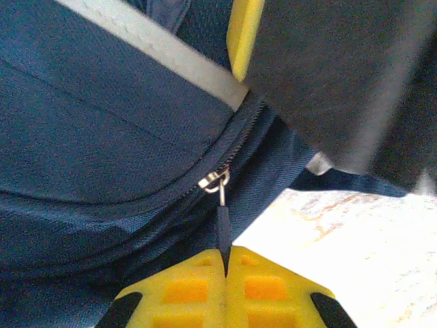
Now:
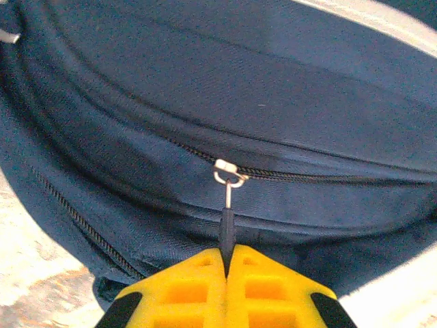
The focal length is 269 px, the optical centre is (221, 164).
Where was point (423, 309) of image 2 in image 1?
[376, 316]
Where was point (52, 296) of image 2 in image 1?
out of view
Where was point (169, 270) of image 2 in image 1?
on the gripper
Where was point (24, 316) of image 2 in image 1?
out of view
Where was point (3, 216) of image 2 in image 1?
out of view
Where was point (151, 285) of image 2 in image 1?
on the gripper
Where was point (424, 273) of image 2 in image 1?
[376, 274]
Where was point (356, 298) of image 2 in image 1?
hidden
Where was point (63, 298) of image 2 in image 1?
out of view
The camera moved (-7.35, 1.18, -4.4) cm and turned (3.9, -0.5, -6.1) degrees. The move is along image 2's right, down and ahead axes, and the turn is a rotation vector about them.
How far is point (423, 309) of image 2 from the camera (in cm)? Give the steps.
Match in image 1: (376, 316)
Lens distortion: small
With the camera's turn undone = (376, 316) rotated by (-3.9, 0.5, 6.1) degrees = (367, 359)
Shift in x = 367 − 423 = -56 px
Pixels from centre = 367 − 221 = 146 px
Depth = (focal length × move right − pixels from centre × move ahead) ÷ shift = (269 × (-7.35) − 146 × (-4.4)) ÷ (-56) = (-1977.15 − (-642.4)) ÷ (-56) = -1334.75 ÷ (-56) = 23.8 cm
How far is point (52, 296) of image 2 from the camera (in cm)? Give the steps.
Match in image 1: out of view, so can't triangulate
Depth ≈ 15.3 cm
